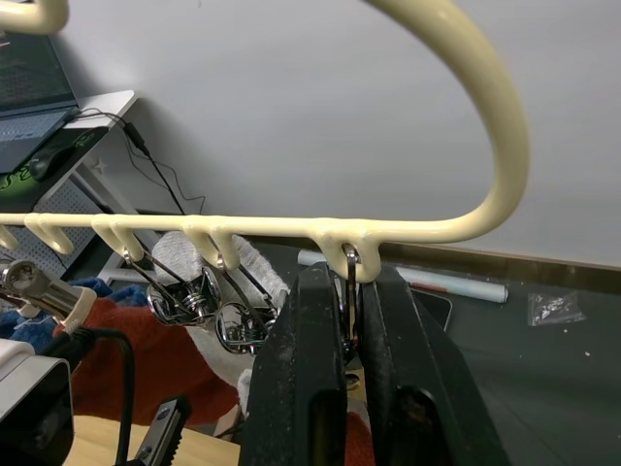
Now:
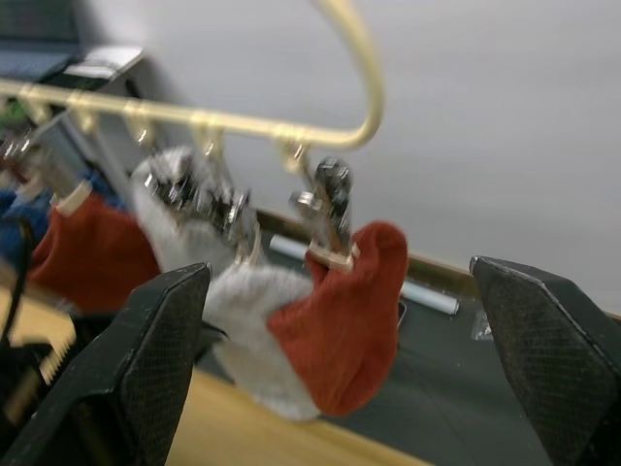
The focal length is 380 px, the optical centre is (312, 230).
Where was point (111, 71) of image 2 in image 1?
[108, 120]
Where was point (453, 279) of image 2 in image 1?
[496, 264]
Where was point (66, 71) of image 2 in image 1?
[66, 126]
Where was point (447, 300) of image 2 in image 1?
[494, 288]
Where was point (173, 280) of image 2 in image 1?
on the gripper
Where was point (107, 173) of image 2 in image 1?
hidden
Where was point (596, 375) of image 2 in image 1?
on the gripper
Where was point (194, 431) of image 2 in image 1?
out of view
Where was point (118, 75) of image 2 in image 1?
[116, 122]
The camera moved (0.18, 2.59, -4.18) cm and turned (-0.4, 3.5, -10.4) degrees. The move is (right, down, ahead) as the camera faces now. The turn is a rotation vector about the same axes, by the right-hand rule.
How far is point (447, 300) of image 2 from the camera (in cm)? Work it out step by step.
In image 1: (494, 288)
Lens distortion: small
Corrected for the turn = (494, 288) rotated by (0.4, -3.5, 10.4) degrees = (453, 313)
Disparity in y = 313 - 300 = 13 px
Pixels from centre = 313 - 230 = 83 px
Depth = (focal length · move down - pixels from centre · move ahead) / disparity = (380 · 2.59 - 83 · (-4.18)) / 13 = (984.2 - (-346.94)) / 13 = 1331.14 / 13 = 102.4 cm
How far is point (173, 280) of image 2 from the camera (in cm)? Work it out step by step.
In image 1: it moves with the camera, so can't triangulate
Depth ≈ 8.3 cm
